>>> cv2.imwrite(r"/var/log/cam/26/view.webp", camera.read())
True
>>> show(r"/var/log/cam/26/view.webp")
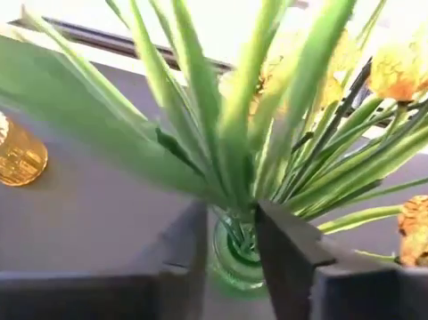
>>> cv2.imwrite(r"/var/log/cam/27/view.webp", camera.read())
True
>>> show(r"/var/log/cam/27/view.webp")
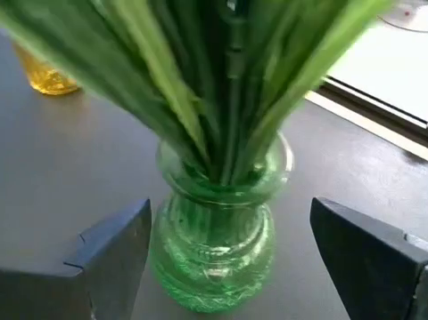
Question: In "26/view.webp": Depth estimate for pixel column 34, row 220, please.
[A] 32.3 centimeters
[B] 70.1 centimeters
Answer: A

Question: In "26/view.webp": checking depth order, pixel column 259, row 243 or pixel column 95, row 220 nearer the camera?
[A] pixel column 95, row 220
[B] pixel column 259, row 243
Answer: B

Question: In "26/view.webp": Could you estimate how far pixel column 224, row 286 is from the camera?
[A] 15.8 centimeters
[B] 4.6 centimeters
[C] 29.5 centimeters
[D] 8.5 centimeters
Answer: C

